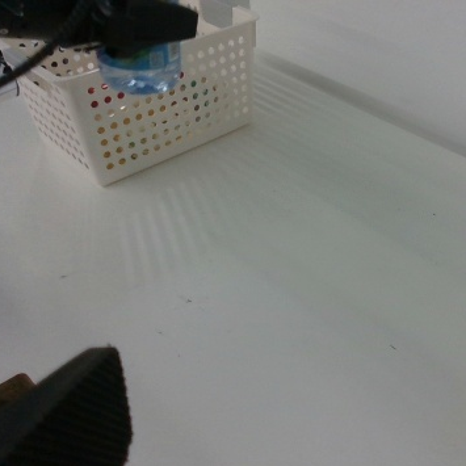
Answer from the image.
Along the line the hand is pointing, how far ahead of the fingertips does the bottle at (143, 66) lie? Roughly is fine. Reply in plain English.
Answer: Depth-wise, along the approach, the bottle at (143, 66) lies in front of the fingers by 37 centimetres.
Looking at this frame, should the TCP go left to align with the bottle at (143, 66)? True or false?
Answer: true
